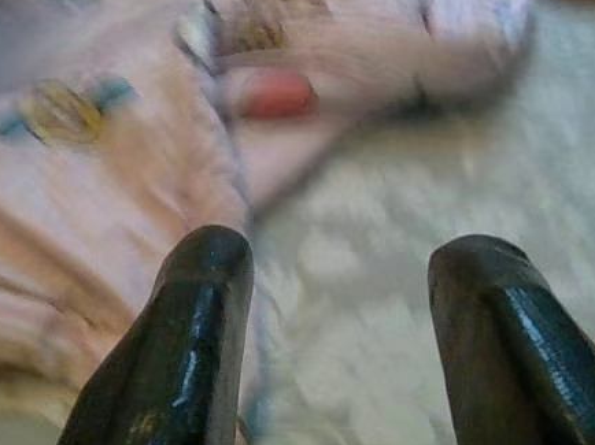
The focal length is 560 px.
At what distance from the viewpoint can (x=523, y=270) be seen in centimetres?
8.3

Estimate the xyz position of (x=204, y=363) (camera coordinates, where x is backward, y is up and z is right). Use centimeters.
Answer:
(-6.4, -1.6, -1.1)

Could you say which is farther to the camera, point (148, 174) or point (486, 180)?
point (486, 180)

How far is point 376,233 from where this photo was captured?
45.8 centimetres

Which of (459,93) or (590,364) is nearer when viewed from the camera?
(590,364)

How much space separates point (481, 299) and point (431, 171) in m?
0.470

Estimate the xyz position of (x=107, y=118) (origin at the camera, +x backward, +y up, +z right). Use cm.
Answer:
(-45.4, 8.5, -15.7)

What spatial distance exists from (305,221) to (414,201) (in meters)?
0.106

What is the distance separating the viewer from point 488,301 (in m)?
0.074

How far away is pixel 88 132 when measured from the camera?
0.447m

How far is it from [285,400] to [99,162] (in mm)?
234

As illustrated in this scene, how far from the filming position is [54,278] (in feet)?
1.142

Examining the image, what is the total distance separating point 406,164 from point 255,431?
309 millimetres

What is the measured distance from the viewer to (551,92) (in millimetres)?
670

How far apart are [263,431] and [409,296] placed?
5.97 inches

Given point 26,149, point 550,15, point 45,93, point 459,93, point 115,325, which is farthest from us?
point 550,15

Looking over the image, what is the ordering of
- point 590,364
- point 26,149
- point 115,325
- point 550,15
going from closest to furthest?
1. point 590,364
2. point 115,325
3. point 26,149
4. point 550,15

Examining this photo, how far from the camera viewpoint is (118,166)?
0.426 m

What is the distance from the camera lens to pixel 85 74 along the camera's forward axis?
494 millimetres

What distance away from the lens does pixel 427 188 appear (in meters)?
0.510

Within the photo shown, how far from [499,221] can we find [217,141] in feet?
0.831

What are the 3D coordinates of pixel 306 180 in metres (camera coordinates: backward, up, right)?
(-0.504, 0.038, 0.007)

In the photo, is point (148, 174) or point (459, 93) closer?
point (148, 174)
